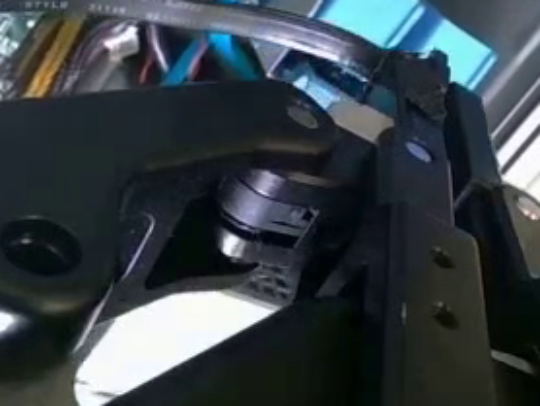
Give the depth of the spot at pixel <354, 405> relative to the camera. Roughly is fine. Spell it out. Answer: seven centimetres
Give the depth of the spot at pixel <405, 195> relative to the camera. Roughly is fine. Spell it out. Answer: ten centimetres
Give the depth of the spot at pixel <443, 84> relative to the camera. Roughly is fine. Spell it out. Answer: fourteen centimetres
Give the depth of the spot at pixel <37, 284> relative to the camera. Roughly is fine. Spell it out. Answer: seven centimetres
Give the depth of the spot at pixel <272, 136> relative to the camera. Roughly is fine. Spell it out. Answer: eleven centimetres
